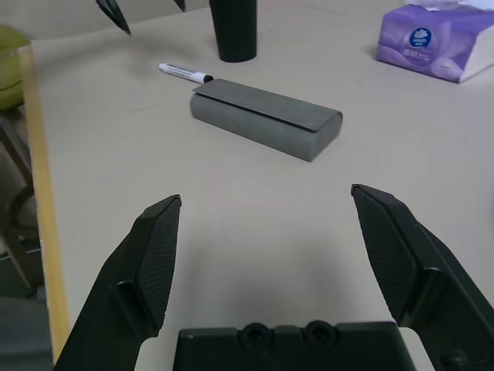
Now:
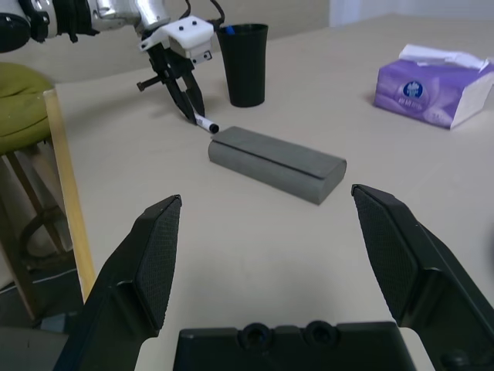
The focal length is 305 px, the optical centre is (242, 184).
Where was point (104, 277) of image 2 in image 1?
on the gripper
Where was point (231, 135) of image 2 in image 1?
[216, 87]
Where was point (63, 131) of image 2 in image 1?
[37, 89]
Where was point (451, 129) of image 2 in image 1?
[461, 83]
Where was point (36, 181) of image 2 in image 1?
[23, 149]
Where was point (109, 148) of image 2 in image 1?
[86, 105]
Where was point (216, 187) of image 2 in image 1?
[199, 144]
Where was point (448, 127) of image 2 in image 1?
[457, 81]
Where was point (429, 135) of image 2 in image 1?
[435, 89]
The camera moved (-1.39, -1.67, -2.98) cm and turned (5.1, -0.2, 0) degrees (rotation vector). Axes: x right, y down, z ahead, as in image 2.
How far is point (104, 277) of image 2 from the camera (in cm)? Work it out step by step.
In image 1: it moves with the camera, so can't triangulate
Depth by eye ≈ 8.1 cm
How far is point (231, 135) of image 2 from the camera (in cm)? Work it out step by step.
In image 1: (216, 87)
Lens distortion: small
Without the rotation = (216, 87) rotated by (-5.1, 0.2, 0) degrees = (218, 116)
Disparity in y = 116 - 135 = -19 px
Pixels from centre = 116 - 184 = -68 px
Depth = (focal length * move down - pixels from centre * move ahead) / disparity = (305 * (-1.67) - (-68) * (-2.98)) / (-19) = (-509.35 - 202.64) / (-19) = -711.99 / (-19) = 37.5 cm
